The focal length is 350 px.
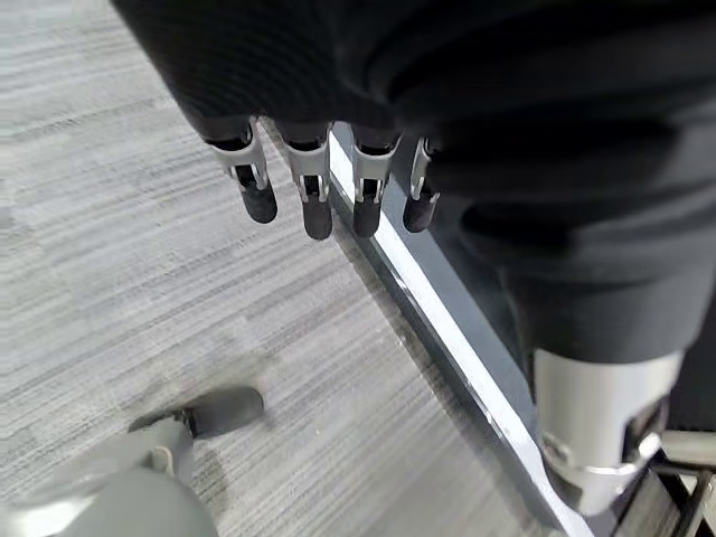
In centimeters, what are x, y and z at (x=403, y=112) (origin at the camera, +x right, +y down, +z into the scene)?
(0.7, -3.1, 6.2)

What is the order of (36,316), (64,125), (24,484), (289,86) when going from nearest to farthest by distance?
1. (289,86)
2. (24,484)
3. (36,316)
4. (64,125)

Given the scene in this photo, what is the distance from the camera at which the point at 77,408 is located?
470 millimetres

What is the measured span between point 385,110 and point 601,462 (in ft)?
0.29

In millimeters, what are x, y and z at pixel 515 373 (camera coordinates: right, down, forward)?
(226, 128, 531)

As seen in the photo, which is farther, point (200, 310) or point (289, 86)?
point (200, 310)

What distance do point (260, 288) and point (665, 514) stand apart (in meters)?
0.93

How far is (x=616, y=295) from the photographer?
0.06 meters

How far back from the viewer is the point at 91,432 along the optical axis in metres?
0.47

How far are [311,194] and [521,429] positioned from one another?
492mm

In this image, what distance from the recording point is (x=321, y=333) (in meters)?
0.60

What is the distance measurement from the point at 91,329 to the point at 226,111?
22.00 inches

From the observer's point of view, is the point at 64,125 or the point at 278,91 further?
the point at 64,125

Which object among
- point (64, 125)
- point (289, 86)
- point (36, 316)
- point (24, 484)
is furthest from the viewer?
point (64, 125)

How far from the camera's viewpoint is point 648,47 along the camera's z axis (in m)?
0.04

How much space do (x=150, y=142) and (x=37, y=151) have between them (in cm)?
15.7

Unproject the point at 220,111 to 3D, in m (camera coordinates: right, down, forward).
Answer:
(-0.033, -0.041, 0.081)

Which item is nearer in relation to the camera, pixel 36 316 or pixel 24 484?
pixel 24 484

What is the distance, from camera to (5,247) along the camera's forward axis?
49.0 cm

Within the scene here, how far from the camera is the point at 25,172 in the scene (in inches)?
20.60

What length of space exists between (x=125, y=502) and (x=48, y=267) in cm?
41.7

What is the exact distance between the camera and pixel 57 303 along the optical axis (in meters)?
0.49

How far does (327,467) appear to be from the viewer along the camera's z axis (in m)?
0.55
